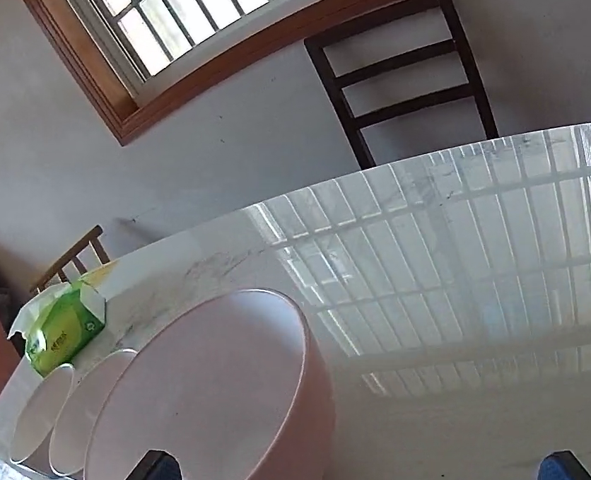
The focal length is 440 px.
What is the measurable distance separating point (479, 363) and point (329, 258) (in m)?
0.187

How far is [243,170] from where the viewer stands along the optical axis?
121.7cm

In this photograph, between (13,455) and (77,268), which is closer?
(13,455)

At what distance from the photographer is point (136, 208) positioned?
143.9cm

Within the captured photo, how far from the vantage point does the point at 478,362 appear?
0.214 m

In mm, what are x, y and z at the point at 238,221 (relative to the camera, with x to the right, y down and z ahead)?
(-74, -25, 569)

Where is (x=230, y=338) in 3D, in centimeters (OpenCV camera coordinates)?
(-3.8, 5.5, 24.1)

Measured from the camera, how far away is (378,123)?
0.996 m

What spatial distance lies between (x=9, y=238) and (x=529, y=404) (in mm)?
2227

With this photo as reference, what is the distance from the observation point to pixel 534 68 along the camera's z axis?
80.4 centimetres

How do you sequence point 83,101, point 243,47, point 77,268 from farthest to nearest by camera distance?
point 77,268 > point 83,101 > point 243,47

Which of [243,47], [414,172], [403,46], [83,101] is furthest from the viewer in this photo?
[83,101]

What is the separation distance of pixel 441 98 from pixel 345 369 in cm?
79.8

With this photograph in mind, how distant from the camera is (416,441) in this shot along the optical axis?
0.196 metres

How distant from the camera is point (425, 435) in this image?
0.641ft

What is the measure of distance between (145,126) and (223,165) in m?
0.276

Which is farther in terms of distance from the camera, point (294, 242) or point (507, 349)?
point (294, 242)

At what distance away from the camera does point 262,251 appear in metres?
0.460

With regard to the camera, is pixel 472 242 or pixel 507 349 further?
pixel 472 242

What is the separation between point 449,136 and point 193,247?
2.204ft

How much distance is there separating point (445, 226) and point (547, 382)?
169mm

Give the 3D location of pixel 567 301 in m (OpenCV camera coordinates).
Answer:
(0.154, 0.030, 0.212)

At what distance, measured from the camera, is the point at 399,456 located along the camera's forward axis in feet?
0.636
